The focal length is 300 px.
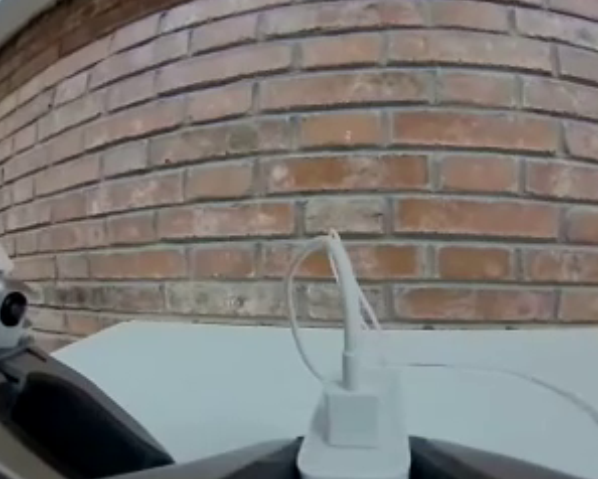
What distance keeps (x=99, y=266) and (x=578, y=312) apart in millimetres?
825

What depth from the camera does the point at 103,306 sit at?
1.828 ft

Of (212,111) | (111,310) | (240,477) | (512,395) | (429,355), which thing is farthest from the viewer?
(111,310)

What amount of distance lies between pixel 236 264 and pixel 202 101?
0.260m

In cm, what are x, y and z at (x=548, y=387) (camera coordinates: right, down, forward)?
(23.3, 13.4, 20.4)

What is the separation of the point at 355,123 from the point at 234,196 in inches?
7.90

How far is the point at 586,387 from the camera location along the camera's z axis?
187mm

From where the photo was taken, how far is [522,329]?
34.8 centimetres

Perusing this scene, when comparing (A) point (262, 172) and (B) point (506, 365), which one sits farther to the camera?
(A) point (262, 172)

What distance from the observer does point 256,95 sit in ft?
1.460

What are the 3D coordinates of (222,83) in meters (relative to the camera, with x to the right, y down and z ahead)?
(-0.121, -0.240, 0.461)

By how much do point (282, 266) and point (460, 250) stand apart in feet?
0.822

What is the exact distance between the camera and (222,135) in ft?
1.518

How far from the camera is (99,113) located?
538 mm

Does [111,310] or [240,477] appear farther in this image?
[111,310]

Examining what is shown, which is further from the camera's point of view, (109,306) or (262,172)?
(109,306)

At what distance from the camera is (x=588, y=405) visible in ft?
0.529

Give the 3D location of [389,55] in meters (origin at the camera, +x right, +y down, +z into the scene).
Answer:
(0.115, -0.260, 0.389)

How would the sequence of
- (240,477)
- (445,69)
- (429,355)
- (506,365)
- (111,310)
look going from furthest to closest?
1. (111,310)
2. (445,69)
3. (429,355)
4. (506,365)
5. (240,477)

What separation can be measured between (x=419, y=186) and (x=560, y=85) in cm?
26.2

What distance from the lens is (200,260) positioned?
484 millimetres

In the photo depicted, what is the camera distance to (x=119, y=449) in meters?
0.140

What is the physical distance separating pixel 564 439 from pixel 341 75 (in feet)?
1.575
